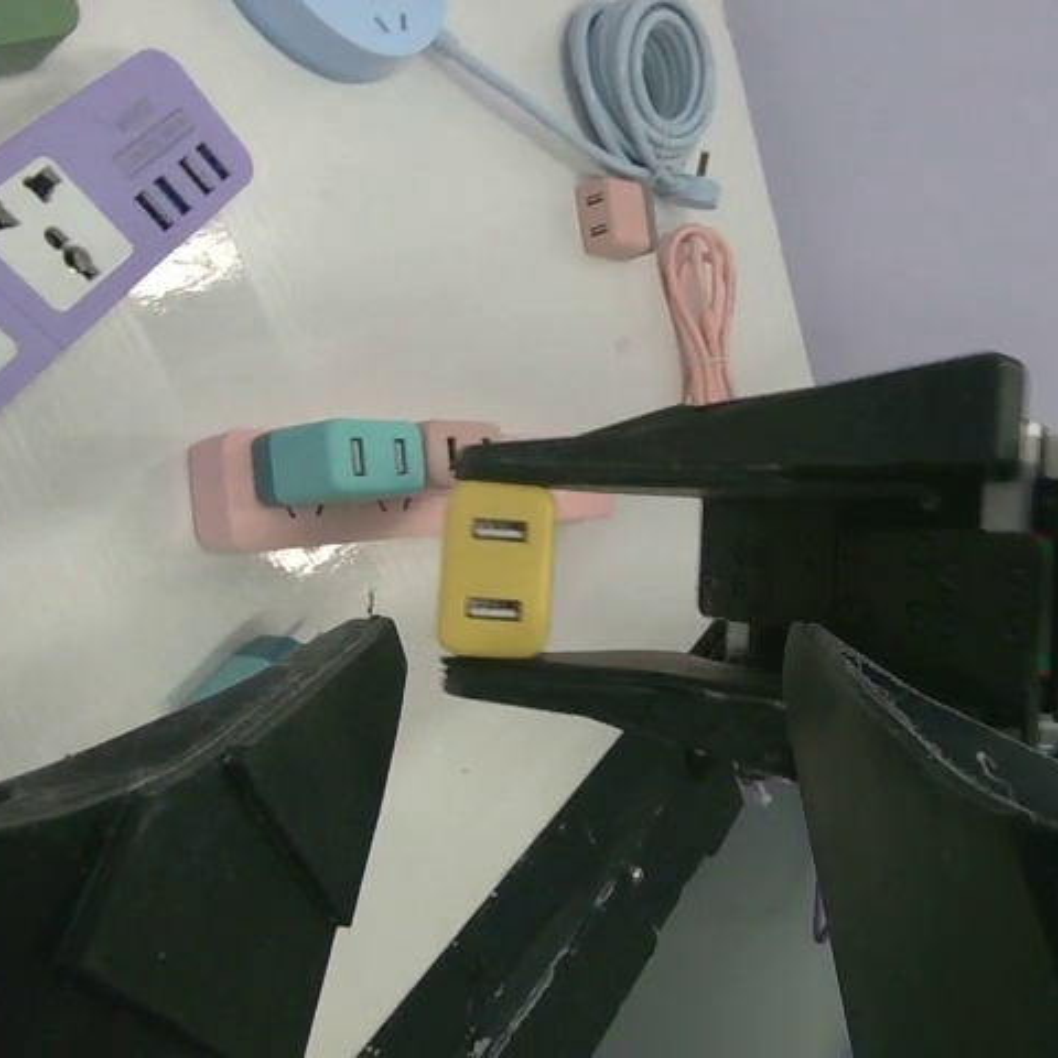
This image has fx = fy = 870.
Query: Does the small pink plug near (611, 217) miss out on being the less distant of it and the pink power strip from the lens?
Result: yes
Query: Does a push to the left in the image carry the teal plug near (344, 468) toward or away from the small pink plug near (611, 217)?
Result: away from
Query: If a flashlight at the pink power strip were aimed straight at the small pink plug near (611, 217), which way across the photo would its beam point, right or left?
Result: right
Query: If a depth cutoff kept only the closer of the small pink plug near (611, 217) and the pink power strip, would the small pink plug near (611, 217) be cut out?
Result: yes
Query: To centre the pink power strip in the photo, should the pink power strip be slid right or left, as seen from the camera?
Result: right
